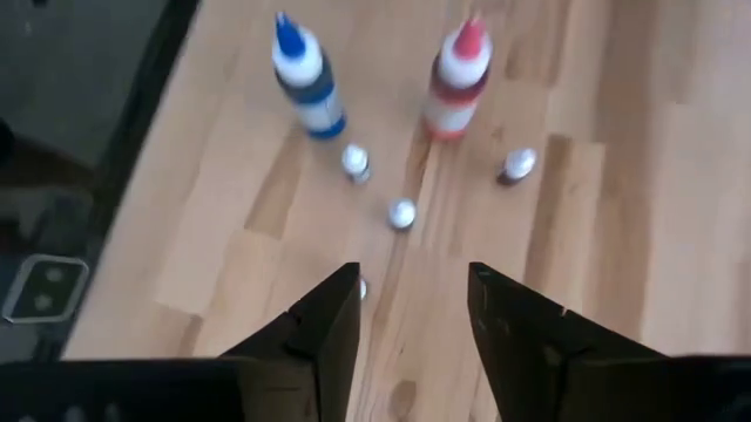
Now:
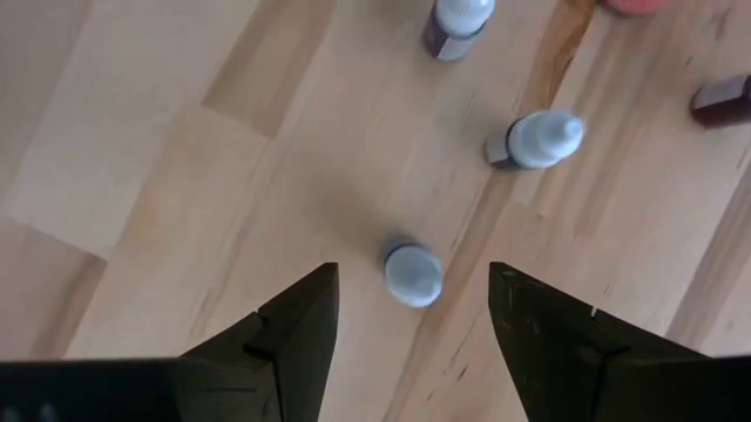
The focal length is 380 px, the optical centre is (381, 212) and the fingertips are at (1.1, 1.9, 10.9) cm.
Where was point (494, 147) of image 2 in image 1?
[391, 220]
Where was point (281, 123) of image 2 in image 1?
[283, 231]
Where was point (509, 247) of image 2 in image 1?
[414, 272]
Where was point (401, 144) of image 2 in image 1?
[345, 229]
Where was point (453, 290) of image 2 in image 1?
[387, 302]
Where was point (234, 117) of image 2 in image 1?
[260, 232]
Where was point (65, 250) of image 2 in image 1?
[182, 315]
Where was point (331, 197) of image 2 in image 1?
[312, 263]
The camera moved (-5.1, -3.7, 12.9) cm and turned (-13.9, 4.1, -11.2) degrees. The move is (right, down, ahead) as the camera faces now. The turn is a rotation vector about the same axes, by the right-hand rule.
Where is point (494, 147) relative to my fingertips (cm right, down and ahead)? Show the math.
Match in image 1: (391, 220)
Lens distortion: small
Corrected for the turn = (391, 220) rotated by (13.9, -4.1, 11.2) degrees = (371, 126)
Shift in x = 371 - 494 = -123 px
Pixels from centre = 371 - 381 = -10 px
Depth = (focal length * move right - pixels from centre * move ahead) / shift = (380 * (-5.1) - (-10) * 12.9) / (-123) = (-1938 - (-129)) / (-123) = -1809 / (-123) = 14.7 cm
Right of the camera = (x - centre x) * depth / focal length = (494 - 381) * 14.7 / 380 = 4.4 cm
Down from the camera = (y - centre y) * depth / focal length = (147 - 212) * 14.7 / 380 = -2.5 cm
Offset = (right, down, depth) - fingertips = (4.4, -2.5, 14.7) - (1.1, 1.9, 10.9) = (3.3, -4.4, 3.8) cm
If I closed now, would that point be between the fingertips? no
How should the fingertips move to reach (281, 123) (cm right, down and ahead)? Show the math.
Match in image 1: (283, 231)
Lens distortion: small
Corrected for the turn = (283, 231) rotated by (13.9, -4.1, 11.2) degrees = (258, 115)
Shift in x = 258 - 281 = -23 px
Pixels from centre = 258 - 381 = -123 px
Depth = (focal length * move right - pixels from centre * move ahead) / shift = (380 * (-5.1) - (-123) * 12.9) / (-23) = (-1938 - (-1586.7)) / (-23) = -351.3 / (-23) = 15.3 cm
Right of the camera = (x - centre x) * depth / focal length = (281 - 381) * 15.3 / 380 = -4.0 cm
Down from the camera = (y - centre y) * depth / focal length = (123 - 212) * 15.3 / 380 = -3.6 cm
Offset = (right, down, depth) - fingertips = (-4.0, -3.6, 15.3) - (1.1, 1.9, 10.9) = (-5.1, -5.5, 4.4) cm
If I closed now, would that point be between the fingertips? no
